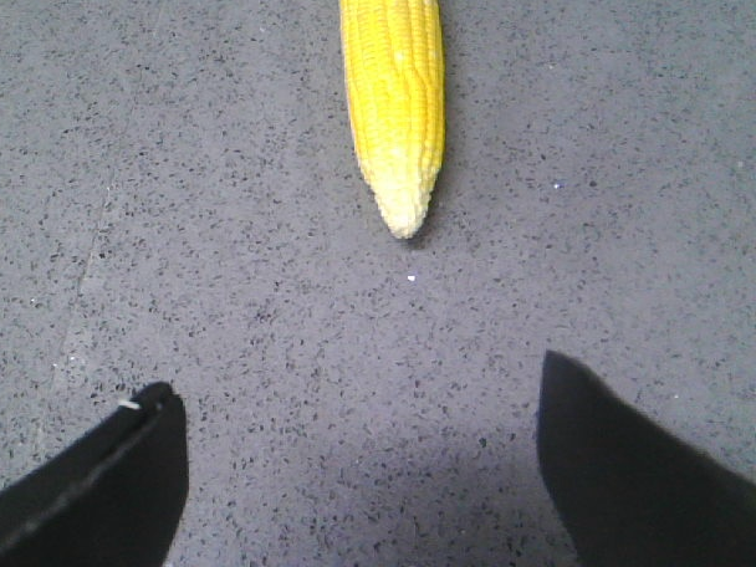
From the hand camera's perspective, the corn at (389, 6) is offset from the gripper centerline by 8 cm up.
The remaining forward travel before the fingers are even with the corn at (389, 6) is 22 cm.
